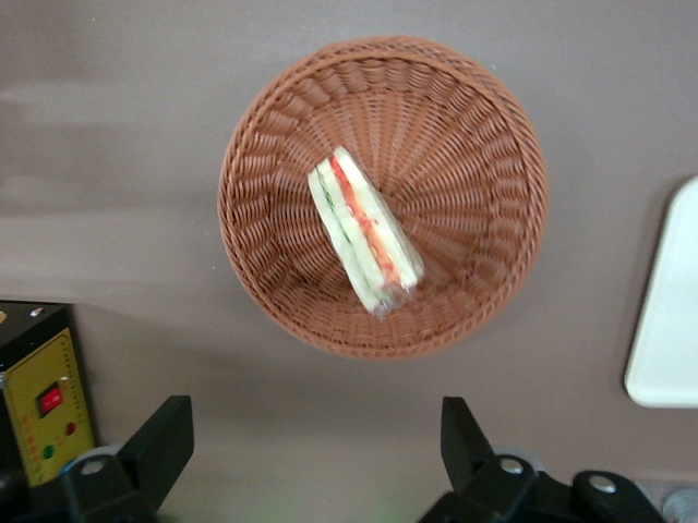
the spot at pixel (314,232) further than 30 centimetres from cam yes
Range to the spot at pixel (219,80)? I'd estimate 39.6 centimetres.
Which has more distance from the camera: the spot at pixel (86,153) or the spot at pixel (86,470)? That would be the spot at pixel (86,153).
